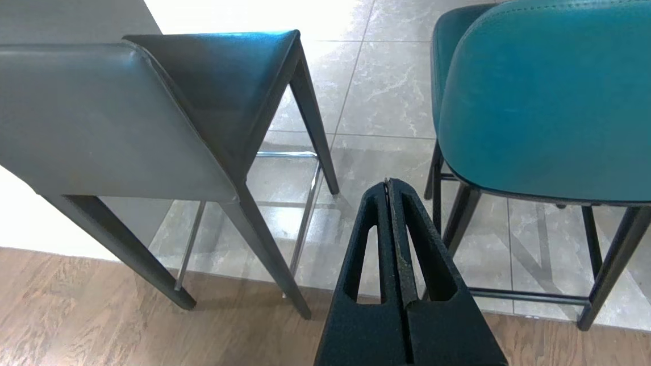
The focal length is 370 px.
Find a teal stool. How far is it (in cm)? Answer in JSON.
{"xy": [577, 81], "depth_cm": 29.7}
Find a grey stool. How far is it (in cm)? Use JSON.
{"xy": [133, 118], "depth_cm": 41.3}
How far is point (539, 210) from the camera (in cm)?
106.4
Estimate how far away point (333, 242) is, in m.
1.080
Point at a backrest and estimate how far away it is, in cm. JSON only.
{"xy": [95, 135], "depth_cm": 44.8}
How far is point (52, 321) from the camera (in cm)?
103.9
